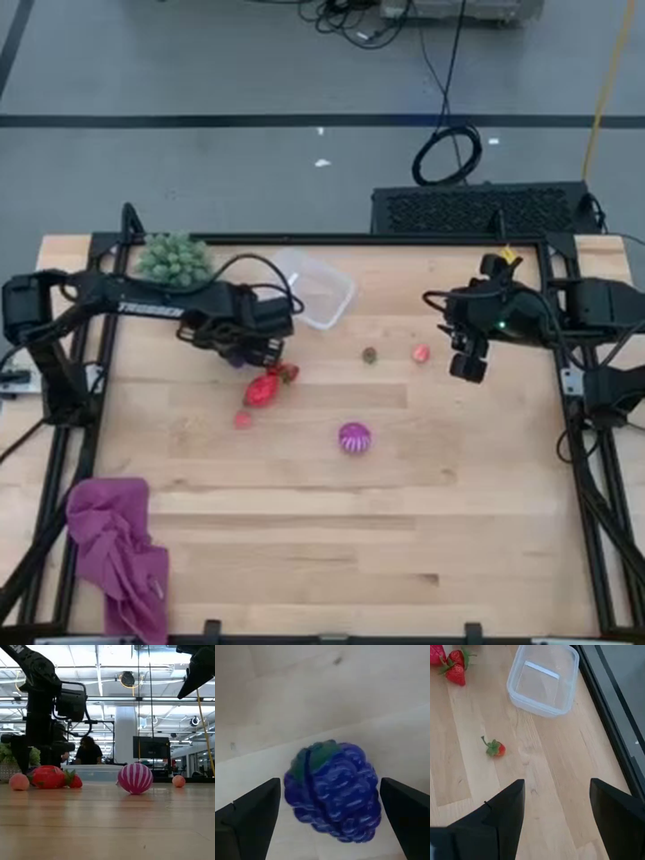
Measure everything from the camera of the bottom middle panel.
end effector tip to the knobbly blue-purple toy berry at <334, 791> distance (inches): 0.7
